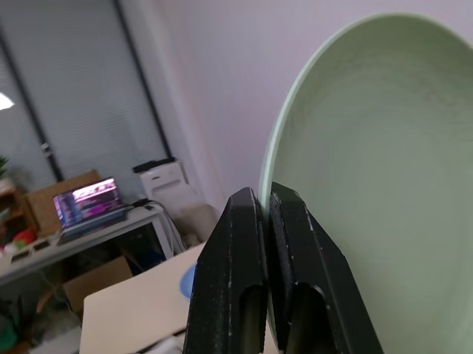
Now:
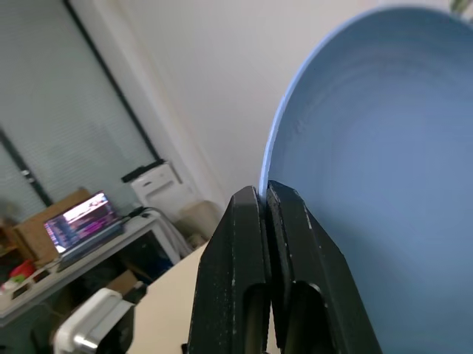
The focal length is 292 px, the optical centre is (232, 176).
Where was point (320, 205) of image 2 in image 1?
hidden
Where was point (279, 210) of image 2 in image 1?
on the gripper
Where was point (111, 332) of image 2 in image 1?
moved
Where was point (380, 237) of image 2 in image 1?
hidden
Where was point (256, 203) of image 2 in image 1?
on the gripper
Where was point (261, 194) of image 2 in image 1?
on the gripper
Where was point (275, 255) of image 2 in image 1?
on the gripper
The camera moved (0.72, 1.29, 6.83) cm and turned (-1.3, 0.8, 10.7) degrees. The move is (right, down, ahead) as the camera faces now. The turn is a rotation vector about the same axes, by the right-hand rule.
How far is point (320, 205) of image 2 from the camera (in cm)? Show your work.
In image 1: hidden, so can't triangulate
Depth: about 12.1 cm
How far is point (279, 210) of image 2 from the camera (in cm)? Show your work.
In image 1: it moves with the camera, so can't triangulate
Depth: about 7.6 cm
